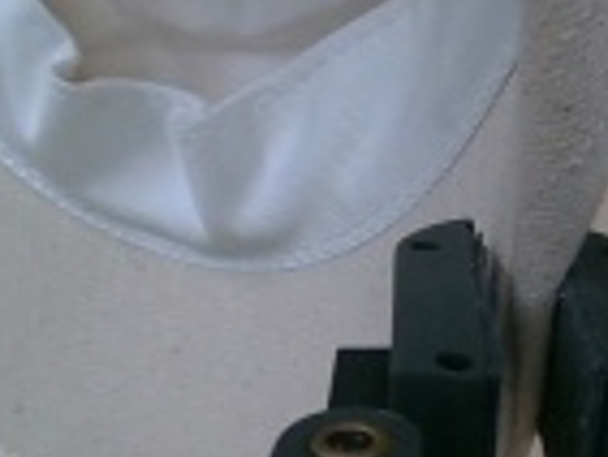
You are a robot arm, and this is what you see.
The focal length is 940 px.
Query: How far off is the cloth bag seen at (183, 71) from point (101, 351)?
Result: Around 6.1 centimeters
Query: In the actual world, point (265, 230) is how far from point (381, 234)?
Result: Around 2.8 centimeters
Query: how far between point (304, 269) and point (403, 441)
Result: Around 11.0 centimeters
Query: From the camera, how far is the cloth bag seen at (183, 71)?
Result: Around 20.3 centimeters
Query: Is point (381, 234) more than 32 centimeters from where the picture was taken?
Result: No
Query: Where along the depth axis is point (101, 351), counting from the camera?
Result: Around 20.2 centimeters
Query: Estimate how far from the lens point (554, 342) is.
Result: Around 9.9 centimeters
